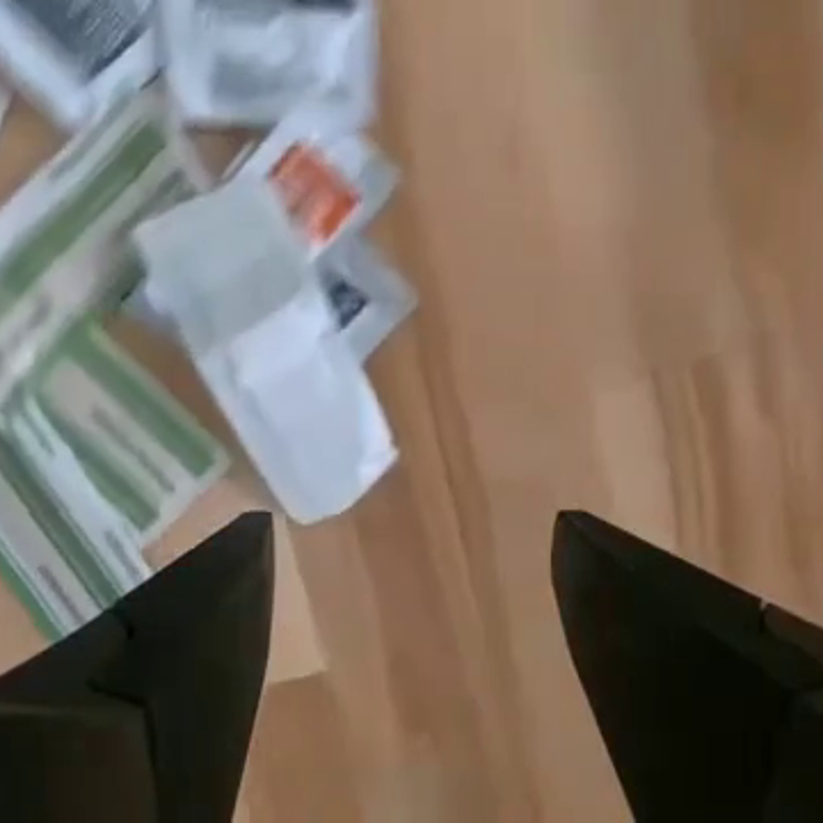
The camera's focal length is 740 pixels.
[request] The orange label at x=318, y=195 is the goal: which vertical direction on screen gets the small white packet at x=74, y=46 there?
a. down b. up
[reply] a.
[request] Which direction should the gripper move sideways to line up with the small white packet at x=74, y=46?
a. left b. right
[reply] a.
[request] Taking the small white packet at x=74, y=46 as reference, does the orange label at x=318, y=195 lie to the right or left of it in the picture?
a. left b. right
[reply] b.
